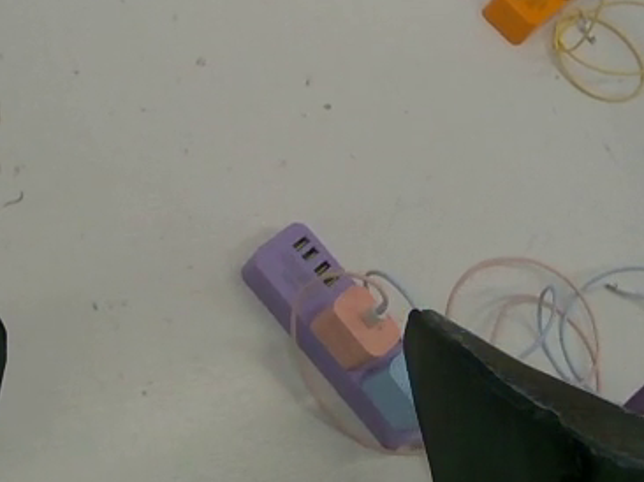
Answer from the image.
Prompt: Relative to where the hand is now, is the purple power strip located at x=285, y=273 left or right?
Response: The answer is right.

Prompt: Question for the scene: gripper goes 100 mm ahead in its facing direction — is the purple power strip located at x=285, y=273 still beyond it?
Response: yes

